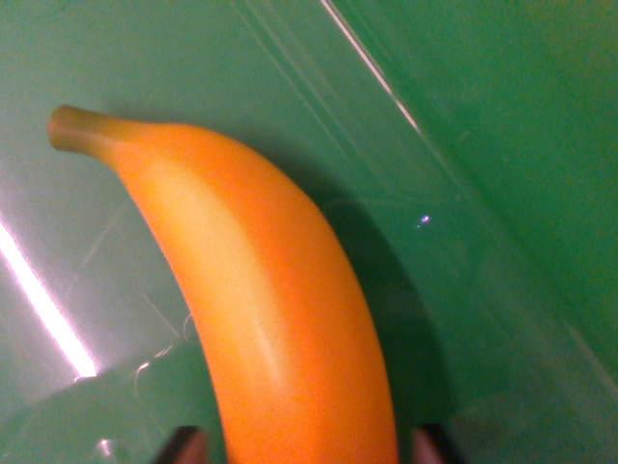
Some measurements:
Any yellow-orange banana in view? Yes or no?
yes

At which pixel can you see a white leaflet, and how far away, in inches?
not in frame

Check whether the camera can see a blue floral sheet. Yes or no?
no

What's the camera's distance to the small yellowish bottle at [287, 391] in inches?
no small yellowish bottle visible

